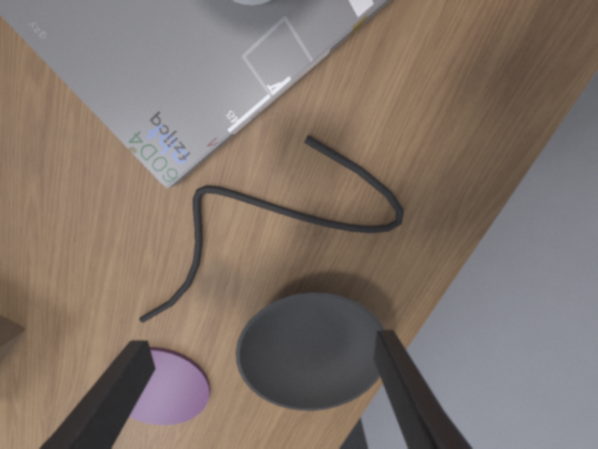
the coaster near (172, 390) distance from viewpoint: 22.8 centimetres
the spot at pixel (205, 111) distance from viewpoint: 14.2 centimetres
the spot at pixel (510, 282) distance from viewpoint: 50.3 centimetres
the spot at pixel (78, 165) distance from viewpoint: 16.3 centimetres
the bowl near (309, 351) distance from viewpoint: 21.6 centimetres
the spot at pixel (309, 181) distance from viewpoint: 17.1 centimetres
